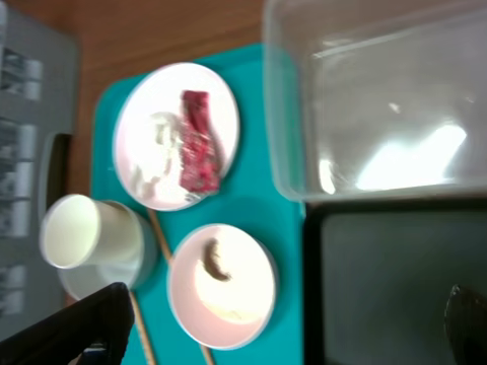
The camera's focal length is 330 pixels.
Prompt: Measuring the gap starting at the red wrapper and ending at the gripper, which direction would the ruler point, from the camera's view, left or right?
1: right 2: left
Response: 1

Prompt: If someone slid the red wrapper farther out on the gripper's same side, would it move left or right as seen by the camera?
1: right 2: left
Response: 2

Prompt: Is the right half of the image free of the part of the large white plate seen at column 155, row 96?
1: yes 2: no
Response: 1

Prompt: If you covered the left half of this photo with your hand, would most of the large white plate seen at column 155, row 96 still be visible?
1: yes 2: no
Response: 2

